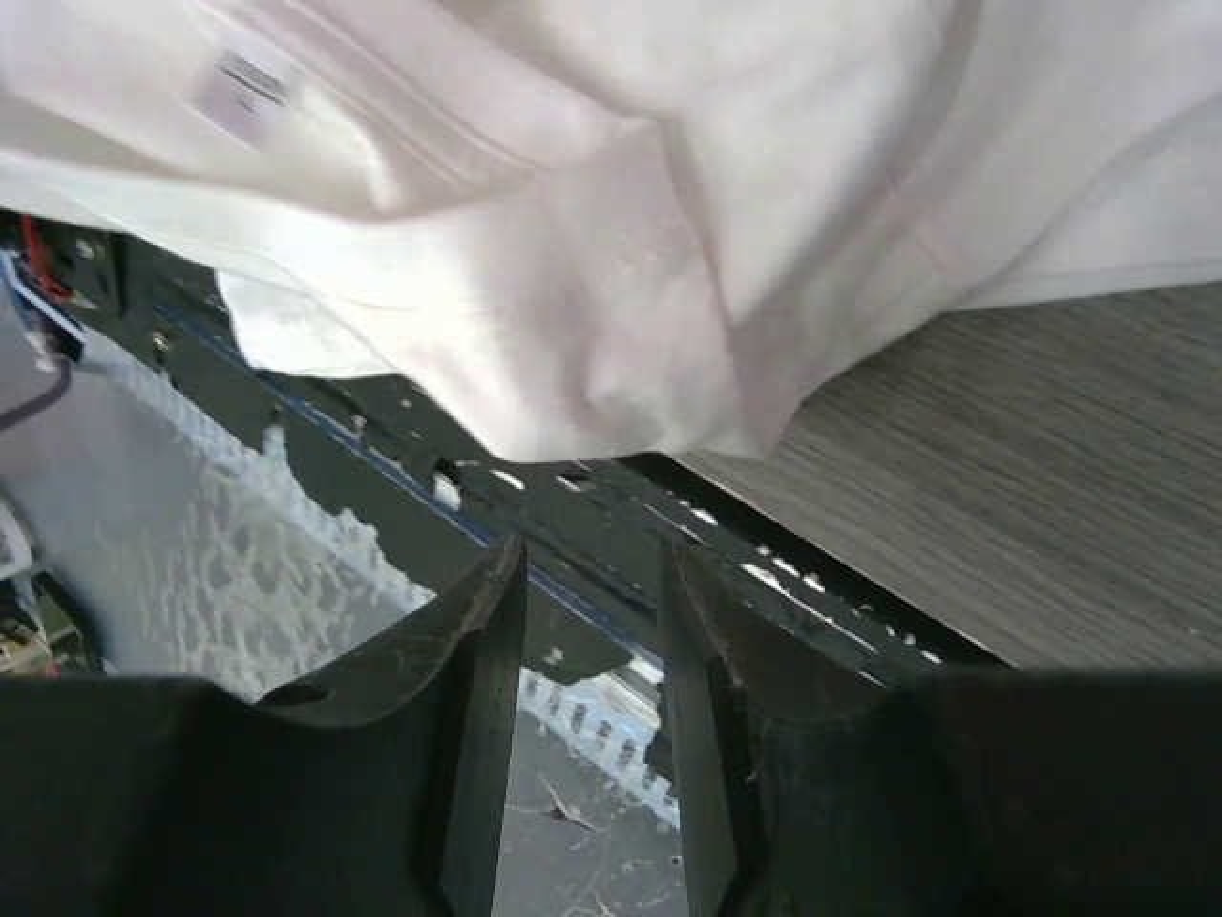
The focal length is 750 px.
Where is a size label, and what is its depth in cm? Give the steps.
Pixel: (249, 90)
Opposite edges: (224, 129), (274, 45)
Apparent span = √((274 − 224)² + (129 − 45)²) = 98 px
Physical span ≈ 1.9 cm
Depth = focal length × physical span / apparent span = 750 × 1.9 / 98 = 14.5 cm
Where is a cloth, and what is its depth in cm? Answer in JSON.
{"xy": [621, 224], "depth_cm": 13.7}
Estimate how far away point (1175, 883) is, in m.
0.029
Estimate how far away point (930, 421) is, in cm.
16.4
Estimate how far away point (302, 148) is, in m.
0.142
